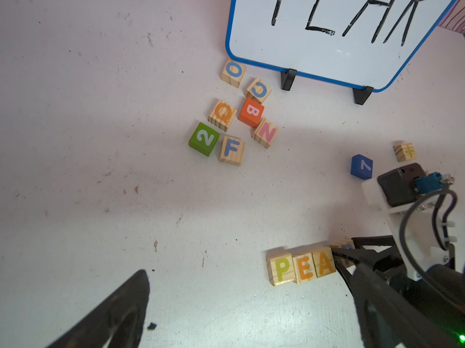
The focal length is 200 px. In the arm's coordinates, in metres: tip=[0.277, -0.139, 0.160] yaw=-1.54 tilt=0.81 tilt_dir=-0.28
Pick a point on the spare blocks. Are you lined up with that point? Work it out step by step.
Spare blocks: pixel (222, 112)
Where the gripper would land if lowered vertically: (204, 253)
Gap right in the picture ≈ 0.012 m
Gap up in the picture ≈ 0.169 m
Picture right, in the arm's axes = (cos(yaw), sin(yaw)) = (cos(-1.54), sin(-1.54)) = (0.031, -1.000)
Picture up, in the arm's axes = (-sin(yaw), cos(yaw)) = (1.000, 0.031)
Move = gap right * picture right + gap up * picture up = 0.012 * (0.031, -1.000) + 0.169 * (1.000, 0.031) = (0.169, -0.007) m
Goal = tip + move = (0.277, -0.139) + (0.169, -0.007) = (0.446, -0.146) m
Length of the move = sqrt(0.169^2 + (-0.007)^2) = 0.169 m
Lined up (within 0.02 m)? 0.169 >= 0.02, so no
